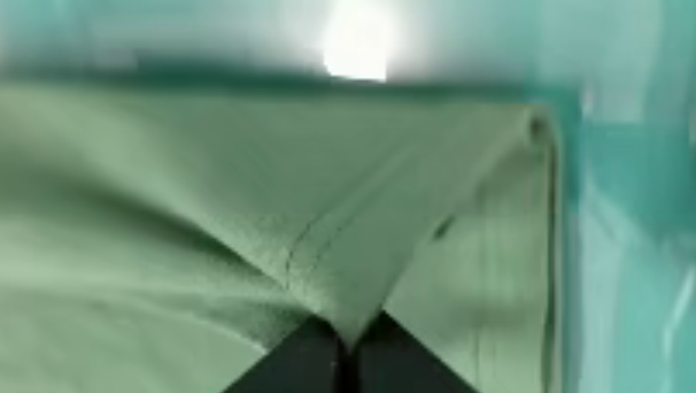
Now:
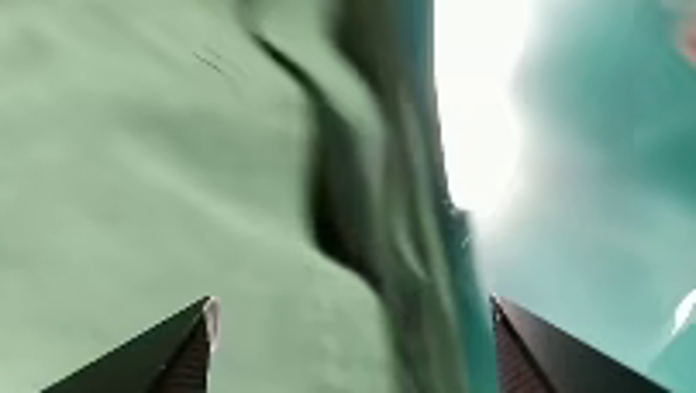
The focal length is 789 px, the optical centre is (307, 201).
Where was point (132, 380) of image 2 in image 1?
on the gripper
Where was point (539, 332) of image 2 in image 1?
on the gripper
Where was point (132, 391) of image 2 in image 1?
on the gripper
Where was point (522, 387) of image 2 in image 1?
on the gripper
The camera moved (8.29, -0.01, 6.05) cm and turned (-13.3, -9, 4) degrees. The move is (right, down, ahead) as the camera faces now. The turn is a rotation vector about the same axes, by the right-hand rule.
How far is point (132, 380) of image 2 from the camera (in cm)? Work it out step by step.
Match in image 1: it moves with the camera, so can't triangulate
Depth by eye ~ 12.3 cm
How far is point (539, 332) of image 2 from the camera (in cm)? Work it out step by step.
Match in image 1: it moves with the camera, so can't triangulate
Depth by eye ~ 15.2 cm
